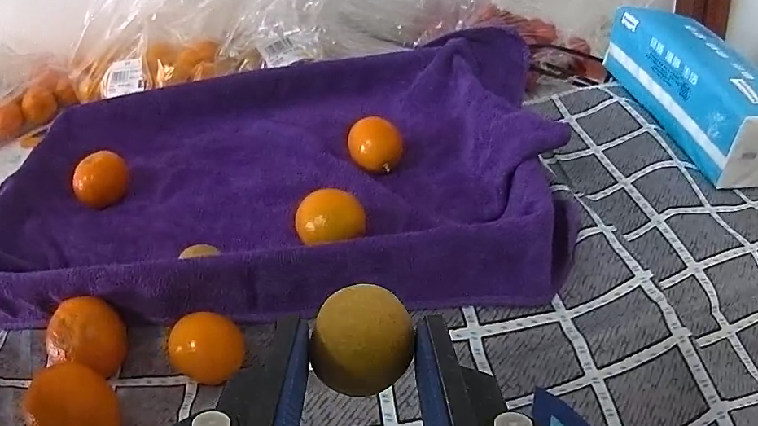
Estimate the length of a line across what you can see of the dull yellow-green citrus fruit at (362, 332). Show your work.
True span ≈ 2.7 cm
Edge pixels: (362, 284), (362, 397)
Apparent span = 397 − 284 = 113 px
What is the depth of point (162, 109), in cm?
36.8
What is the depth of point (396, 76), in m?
0.367
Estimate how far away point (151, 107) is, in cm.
36.7
